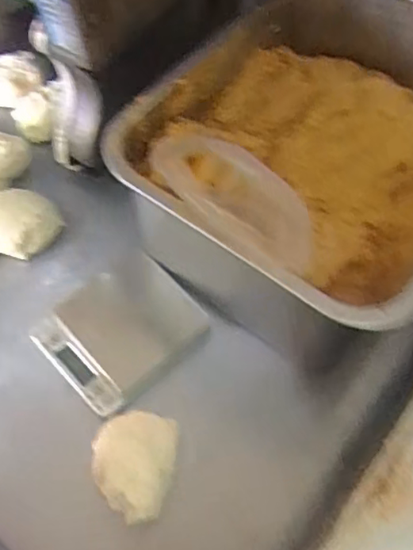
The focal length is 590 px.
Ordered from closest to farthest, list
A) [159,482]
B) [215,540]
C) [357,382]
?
[159,482] → [357,382] → [215,540]

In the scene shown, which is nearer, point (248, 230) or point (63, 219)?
point (248, 230)

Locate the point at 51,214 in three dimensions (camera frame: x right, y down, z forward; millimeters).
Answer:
(-144, -57, 548)

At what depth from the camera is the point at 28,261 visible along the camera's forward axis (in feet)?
1.83

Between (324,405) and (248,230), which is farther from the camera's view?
(324,405)

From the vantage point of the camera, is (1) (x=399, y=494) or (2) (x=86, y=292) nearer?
(1) (x=399, y=494)

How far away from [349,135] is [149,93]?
0.21 m

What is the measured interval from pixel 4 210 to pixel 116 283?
12.1cm

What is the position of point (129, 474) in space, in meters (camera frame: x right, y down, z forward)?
(-0.055, 0.142, 0.433)

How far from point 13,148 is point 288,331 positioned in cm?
31.9

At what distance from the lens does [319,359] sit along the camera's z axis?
522 mm

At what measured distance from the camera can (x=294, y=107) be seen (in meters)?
0.57

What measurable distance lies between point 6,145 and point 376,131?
14.26 inches

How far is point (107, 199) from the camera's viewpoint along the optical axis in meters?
0.58

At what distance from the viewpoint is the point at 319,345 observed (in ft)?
1.70

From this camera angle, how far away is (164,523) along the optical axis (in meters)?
0.60

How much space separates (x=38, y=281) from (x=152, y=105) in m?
0.20

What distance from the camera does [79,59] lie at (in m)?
0.45

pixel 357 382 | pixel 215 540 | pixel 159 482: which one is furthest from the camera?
pixel 215 540

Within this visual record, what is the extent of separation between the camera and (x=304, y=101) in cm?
57.2

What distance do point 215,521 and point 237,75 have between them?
428 mm

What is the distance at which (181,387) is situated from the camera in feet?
1.85

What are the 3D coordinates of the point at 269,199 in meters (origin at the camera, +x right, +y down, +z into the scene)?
(0.035, -0.042, 0.328)
